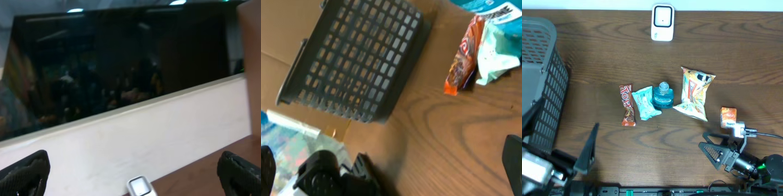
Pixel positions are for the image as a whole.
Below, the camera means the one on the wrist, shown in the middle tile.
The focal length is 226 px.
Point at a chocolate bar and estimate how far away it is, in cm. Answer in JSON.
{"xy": [462, 59], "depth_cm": 35.1}
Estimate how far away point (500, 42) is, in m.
0.270
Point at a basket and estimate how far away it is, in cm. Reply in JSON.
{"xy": [357, 41], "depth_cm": 53.9}
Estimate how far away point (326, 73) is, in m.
0.525
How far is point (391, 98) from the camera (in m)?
0.593
